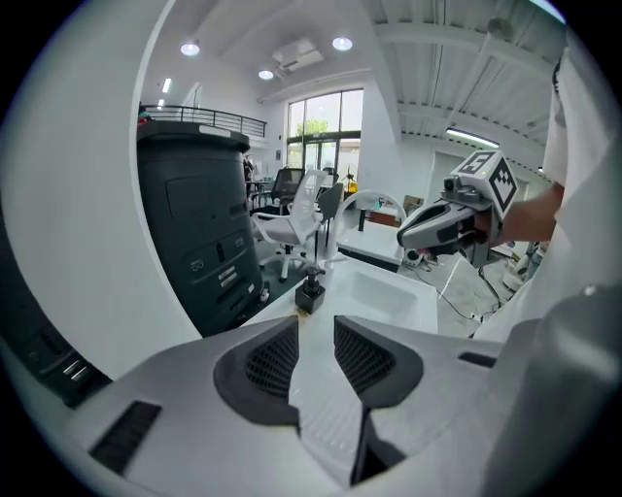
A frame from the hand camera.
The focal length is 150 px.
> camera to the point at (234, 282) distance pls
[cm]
67.0 cm
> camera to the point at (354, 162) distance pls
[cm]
471.1 cm
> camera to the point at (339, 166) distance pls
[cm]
501.2 cm
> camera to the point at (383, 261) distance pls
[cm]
78.7 cm
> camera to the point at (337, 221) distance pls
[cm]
40.6 cm
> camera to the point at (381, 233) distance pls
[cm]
113.3 cm
